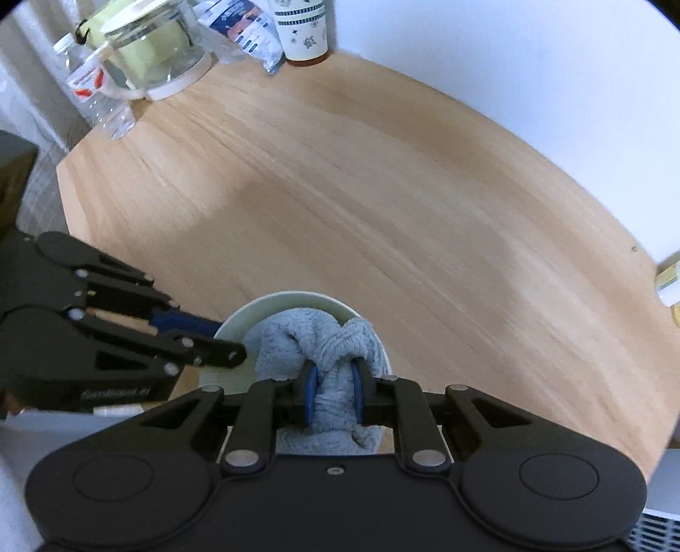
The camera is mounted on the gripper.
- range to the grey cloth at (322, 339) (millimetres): 131
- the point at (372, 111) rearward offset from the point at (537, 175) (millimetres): 52
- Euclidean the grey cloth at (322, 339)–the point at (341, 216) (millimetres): 183
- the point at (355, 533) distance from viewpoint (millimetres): 38
